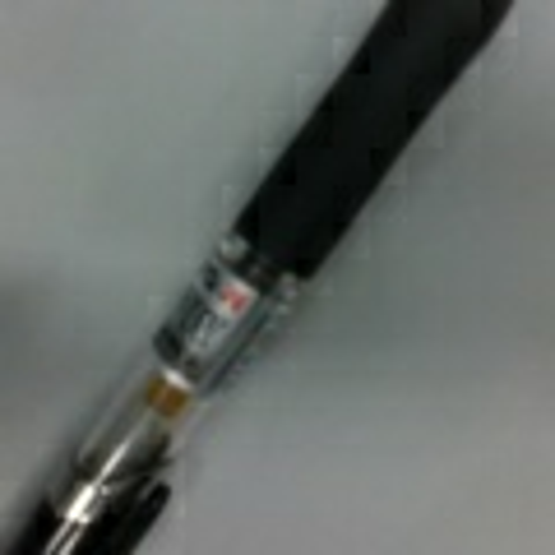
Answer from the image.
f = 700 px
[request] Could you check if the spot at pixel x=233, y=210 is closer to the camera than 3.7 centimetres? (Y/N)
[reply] N
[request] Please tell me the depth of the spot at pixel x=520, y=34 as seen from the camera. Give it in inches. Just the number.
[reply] 3.3
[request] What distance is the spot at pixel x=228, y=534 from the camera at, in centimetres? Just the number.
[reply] 10.4
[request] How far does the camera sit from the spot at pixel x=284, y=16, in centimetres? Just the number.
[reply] 8.3
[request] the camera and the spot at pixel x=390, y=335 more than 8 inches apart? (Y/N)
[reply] N
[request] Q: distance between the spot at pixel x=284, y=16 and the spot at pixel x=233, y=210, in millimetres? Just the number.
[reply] 24
